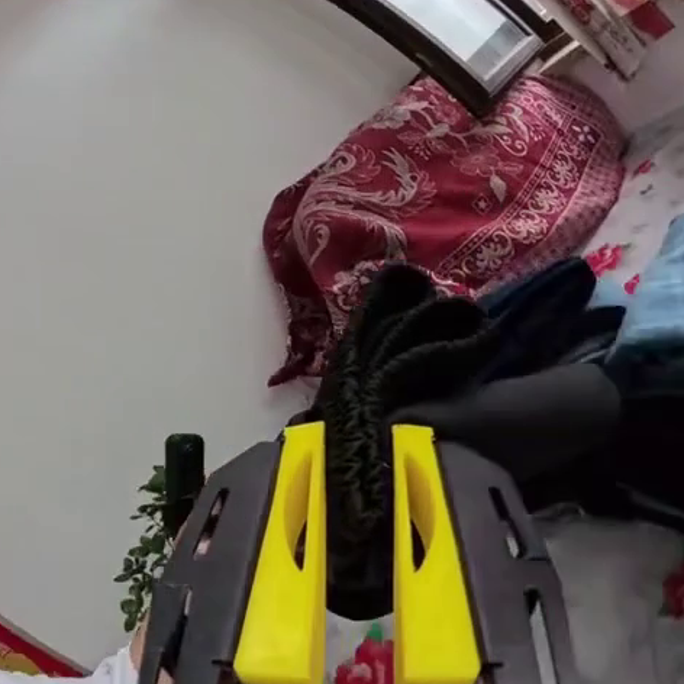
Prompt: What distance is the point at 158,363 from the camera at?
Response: About 109.5cm.

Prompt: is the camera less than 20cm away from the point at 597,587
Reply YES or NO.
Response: NO.

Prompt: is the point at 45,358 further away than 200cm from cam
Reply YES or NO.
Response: NO.

